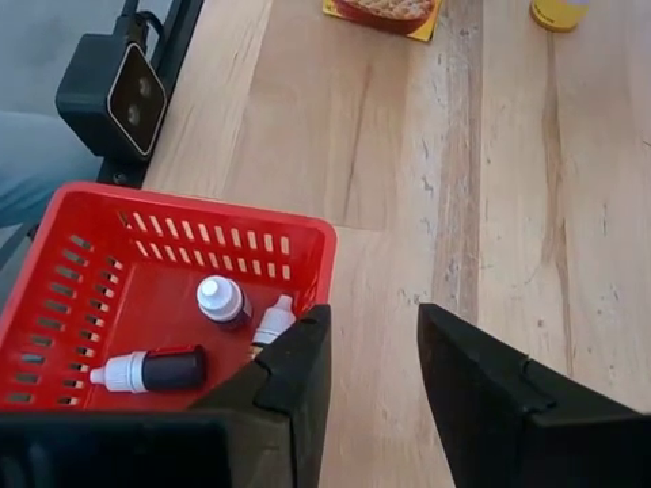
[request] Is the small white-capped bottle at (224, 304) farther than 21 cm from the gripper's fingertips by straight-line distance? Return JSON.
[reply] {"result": false}
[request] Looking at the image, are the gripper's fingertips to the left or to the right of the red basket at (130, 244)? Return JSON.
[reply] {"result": "right"}
